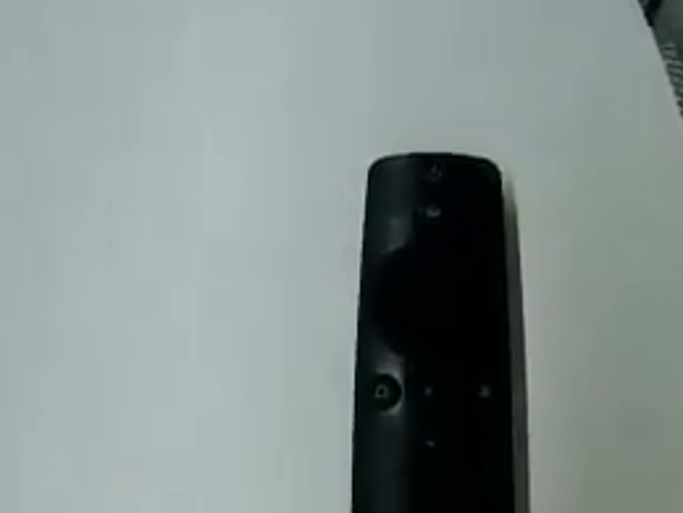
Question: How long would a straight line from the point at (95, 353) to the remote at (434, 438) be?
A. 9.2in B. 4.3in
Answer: B

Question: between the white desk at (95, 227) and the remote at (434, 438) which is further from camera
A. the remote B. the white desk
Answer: B

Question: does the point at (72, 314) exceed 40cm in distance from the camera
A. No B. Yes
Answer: A

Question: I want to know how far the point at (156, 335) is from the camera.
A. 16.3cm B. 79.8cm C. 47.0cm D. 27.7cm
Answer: A

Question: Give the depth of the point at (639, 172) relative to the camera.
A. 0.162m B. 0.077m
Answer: A

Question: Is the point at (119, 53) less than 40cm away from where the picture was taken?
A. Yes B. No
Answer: A

